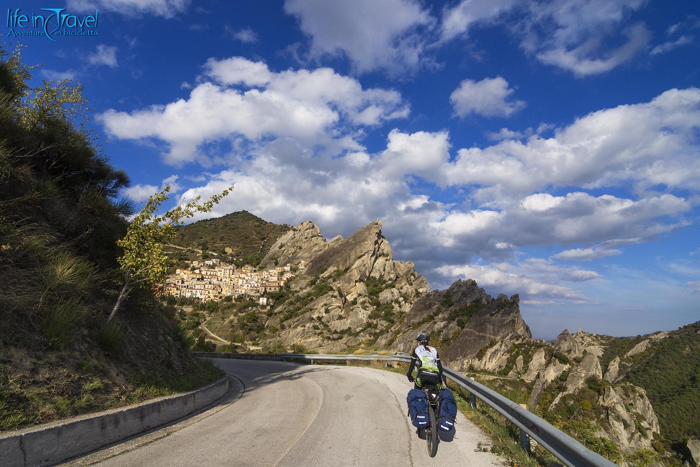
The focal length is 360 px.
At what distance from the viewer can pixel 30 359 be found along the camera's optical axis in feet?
18.4

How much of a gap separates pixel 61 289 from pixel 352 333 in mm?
56748

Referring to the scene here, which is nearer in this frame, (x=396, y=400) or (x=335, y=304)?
(x=396, y=400)

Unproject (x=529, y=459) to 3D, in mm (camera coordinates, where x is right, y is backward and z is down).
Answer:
(2582, -5152, 3253)

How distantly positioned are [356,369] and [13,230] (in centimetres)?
1626

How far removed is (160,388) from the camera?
25.4 feet

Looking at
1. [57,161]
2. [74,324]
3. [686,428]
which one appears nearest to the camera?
[74,324]

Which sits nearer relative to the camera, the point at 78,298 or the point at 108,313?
the point at 78,298

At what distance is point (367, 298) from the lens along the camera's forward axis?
2815 inches

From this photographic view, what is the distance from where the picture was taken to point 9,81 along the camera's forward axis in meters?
10.2

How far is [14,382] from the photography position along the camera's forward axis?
5113 millimetres

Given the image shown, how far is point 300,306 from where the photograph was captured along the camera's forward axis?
73125mm

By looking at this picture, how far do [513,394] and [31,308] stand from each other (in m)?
10.4

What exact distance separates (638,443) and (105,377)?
38.1 metres

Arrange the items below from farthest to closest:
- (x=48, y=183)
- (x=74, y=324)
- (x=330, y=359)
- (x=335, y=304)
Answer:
(x=335, y=304) → (x=330, y=359) → (x=48, y=183) → (x=74, y=324)

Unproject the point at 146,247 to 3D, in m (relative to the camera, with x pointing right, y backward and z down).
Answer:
(-4.90, -8.61, 0.34)

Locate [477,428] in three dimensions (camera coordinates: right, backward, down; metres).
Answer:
(2.60, -7.32, 3.97)

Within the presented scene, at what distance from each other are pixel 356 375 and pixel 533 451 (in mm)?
11373

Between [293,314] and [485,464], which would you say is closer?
[485,464]

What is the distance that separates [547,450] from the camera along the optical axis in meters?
4.70

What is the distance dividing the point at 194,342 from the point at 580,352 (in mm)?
39871

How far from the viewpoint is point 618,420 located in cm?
2859

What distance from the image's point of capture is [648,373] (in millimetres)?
65938
